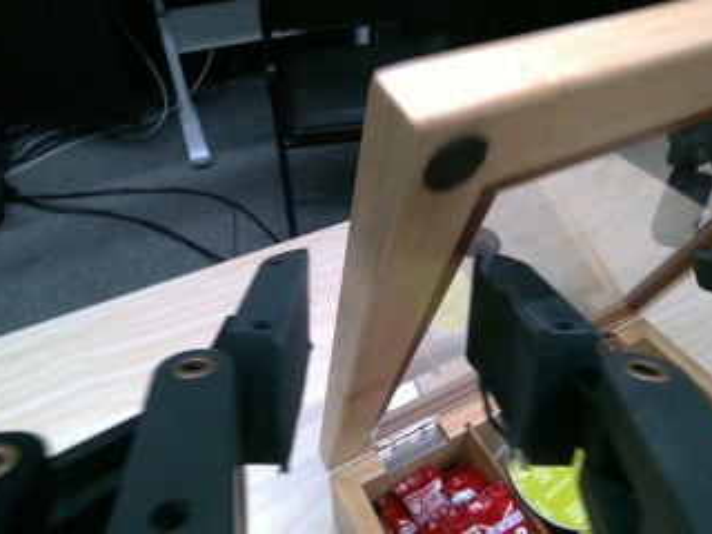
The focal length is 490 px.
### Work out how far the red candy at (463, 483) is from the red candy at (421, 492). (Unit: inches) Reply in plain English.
Straight-line distance, the red candy at (463, 483) to the red candy at (421, 492): 0.9 in.

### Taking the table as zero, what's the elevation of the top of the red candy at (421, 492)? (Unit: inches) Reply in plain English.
The top of the red candy at (421, 492) is 2.3 in above the table.

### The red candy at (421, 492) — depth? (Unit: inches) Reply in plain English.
The camera's distance to the red candy at (421, 492) comes out to 10.2 in.

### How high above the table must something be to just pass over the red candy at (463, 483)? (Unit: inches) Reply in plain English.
Measured up from the table, the highest point of the red candy at (463, 483) is at 2.5 in.

